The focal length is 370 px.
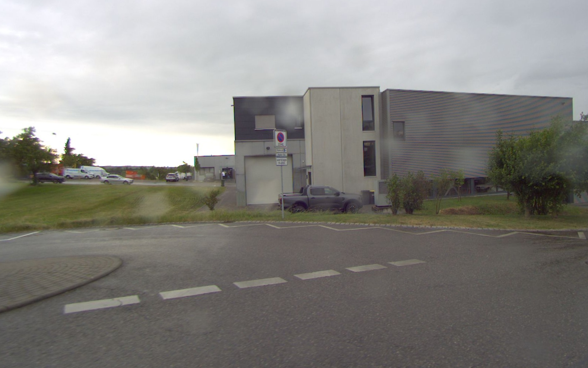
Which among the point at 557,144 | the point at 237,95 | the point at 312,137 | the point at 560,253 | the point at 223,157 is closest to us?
the point at 560,253

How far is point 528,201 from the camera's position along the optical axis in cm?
1702

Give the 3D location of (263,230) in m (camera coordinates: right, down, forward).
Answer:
(-0.89, 1.31, 10.64)

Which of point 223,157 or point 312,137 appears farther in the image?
point 223,157

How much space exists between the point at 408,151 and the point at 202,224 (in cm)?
1983

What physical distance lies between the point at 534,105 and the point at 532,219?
81.4 ft

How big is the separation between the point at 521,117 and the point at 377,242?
30.6 metres

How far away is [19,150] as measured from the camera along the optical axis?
41.5m

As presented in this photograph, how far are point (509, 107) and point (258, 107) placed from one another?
21.9 m

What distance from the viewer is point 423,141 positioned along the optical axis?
28.5 metres

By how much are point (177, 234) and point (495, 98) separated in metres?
30.3

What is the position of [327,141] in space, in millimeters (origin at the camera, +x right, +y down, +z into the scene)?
(2618, -3124, 28077)

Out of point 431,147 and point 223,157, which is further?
point 223,157

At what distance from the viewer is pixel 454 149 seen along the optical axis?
97.2 feet

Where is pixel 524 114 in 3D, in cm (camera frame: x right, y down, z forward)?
(2079, -600, 3255)

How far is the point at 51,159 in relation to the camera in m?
50.0

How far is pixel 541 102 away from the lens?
33063mm

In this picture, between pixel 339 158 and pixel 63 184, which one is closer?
pixel 339 158

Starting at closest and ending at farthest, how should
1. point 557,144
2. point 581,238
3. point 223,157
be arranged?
point 581,238, point 557,144, point 223,157

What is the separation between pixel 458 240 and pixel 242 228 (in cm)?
603

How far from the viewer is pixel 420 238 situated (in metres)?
9.09

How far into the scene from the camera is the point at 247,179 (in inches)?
1225

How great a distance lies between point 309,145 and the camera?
91.8 ft
